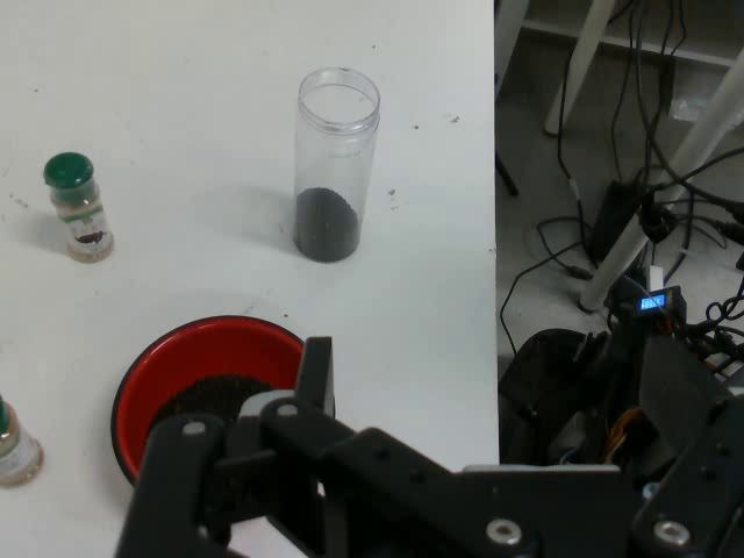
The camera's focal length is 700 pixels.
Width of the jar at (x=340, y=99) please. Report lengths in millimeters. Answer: 61 mm.
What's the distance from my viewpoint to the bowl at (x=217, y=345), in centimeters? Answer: 55.4 cm.
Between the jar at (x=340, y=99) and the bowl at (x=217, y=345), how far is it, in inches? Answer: 8.4 in.
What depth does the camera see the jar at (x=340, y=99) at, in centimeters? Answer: 54.2 cm.
